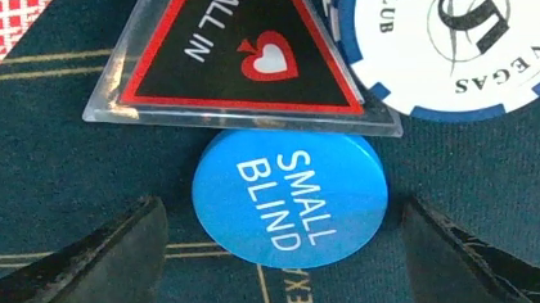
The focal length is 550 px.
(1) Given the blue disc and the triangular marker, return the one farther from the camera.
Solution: blue disc
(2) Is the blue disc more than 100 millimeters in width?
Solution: No.
